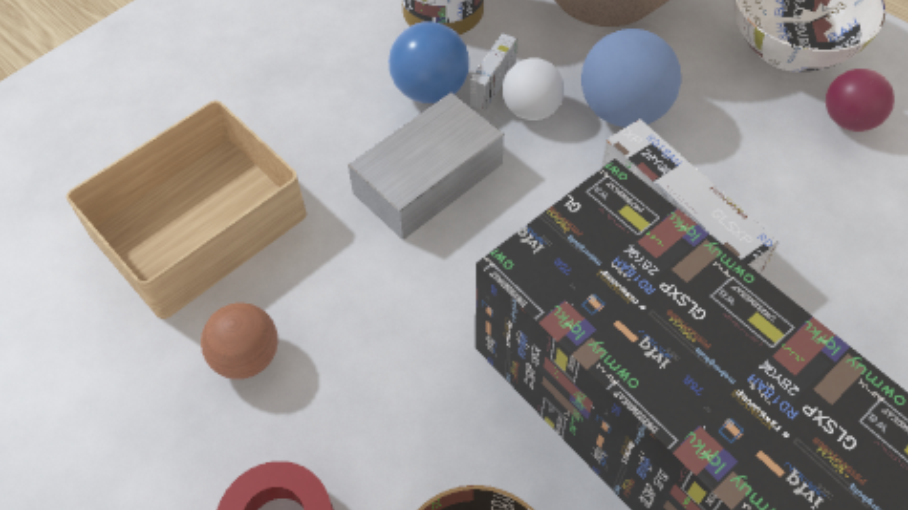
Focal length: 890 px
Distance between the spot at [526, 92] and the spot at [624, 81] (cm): 7
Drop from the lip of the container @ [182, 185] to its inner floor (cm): 4
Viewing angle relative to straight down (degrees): 32
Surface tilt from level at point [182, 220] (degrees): 0
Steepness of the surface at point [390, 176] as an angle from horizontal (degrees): 0
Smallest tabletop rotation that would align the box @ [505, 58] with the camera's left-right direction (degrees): 62
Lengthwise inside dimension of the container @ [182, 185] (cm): 11
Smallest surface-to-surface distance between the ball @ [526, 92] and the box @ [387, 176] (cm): 3
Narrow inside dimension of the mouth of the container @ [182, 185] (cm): 9
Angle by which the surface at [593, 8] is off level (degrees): 60
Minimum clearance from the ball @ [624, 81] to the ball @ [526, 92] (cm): 1
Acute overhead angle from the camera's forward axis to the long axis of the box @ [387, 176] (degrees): 48
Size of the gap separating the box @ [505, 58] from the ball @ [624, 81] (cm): 5
